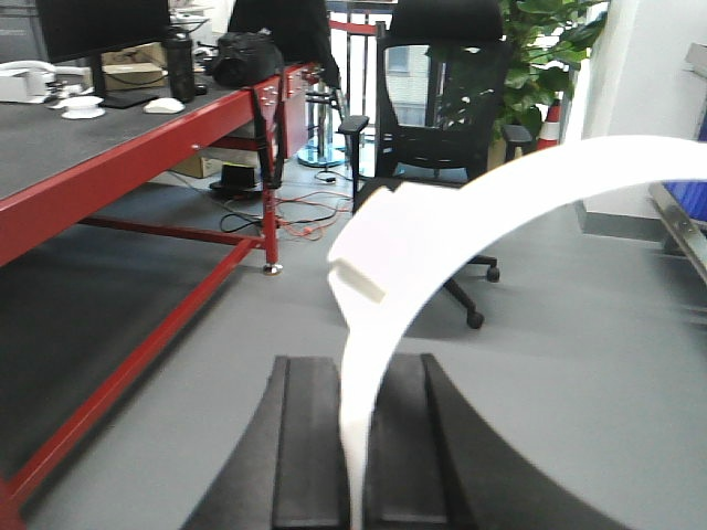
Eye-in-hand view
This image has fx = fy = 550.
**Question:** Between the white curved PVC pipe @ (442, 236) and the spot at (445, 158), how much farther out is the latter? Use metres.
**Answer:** 1.97

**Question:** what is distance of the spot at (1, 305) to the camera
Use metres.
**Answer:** 1.98

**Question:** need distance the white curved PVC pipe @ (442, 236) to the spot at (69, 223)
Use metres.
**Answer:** 1.17

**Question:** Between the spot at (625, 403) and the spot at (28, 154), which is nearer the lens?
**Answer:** spot at (28, 154)

